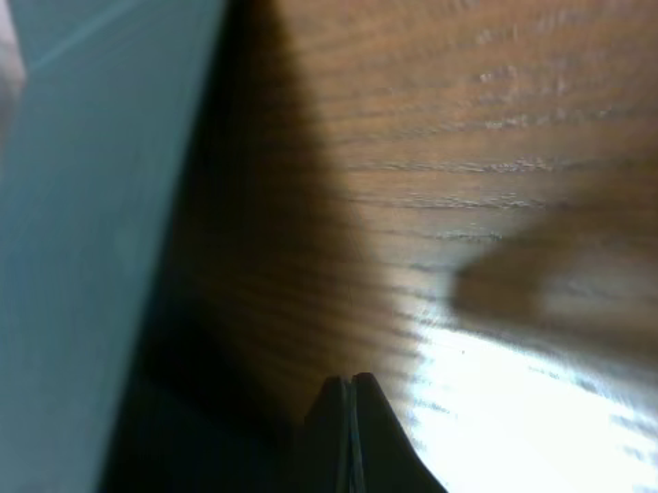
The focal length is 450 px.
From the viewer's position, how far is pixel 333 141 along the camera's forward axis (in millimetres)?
114

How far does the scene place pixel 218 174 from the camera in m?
0.150

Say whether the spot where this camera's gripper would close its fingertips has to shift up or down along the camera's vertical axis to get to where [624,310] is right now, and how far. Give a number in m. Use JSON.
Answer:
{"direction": "up", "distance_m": 0.023}

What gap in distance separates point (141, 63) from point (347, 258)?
0.305ft

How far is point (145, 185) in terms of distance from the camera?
12.2cm

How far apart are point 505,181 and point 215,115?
0.314ft

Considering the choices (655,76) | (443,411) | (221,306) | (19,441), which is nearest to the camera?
(655,76)

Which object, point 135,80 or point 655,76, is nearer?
point 655,76

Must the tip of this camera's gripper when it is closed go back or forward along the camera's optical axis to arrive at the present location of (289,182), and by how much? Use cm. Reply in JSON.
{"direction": "forward", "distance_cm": 3.4}

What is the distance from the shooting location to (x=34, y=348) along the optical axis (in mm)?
144

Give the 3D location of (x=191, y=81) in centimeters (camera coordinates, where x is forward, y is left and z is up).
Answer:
(12.1, 3.7, 4.5)

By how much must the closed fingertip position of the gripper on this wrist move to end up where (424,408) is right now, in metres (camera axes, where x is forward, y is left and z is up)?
(0.020, -0.022, -0.008)

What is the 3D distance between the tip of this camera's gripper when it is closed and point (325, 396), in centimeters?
1.4

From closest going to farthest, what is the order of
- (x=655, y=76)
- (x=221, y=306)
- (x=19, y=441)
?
(x=655, y=76)
(x=19, y=441)
(x=221, y=306)

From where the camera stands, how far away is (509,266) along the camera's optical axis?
90 millimetres

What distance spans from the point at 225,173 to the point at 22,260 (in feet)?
0.298

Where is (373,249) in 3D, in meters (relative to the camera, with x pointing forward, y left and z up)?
(0.113, -0.011, -0.001)

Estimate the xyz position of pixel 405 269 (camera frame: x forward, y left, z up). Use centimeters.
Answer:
(10.8, -1.9, -0.6)

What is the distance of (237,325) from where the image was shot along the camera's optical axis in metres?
0.165

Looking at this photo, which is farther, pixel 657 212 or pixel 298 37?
pixel 298 37

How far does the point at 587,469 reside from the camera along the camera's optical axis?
3.50 inches

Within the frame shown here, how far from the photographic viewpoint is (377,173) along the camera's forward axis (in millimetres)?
107

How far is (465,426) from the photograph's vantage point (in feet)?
0.351

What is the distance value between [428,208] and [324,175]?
0.032 metres

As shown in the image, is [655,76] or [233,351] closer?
[655,76]

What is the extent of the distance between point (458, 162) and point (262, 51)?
66 mm

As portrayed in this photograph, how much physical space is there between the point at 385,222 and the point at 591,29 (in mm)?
56
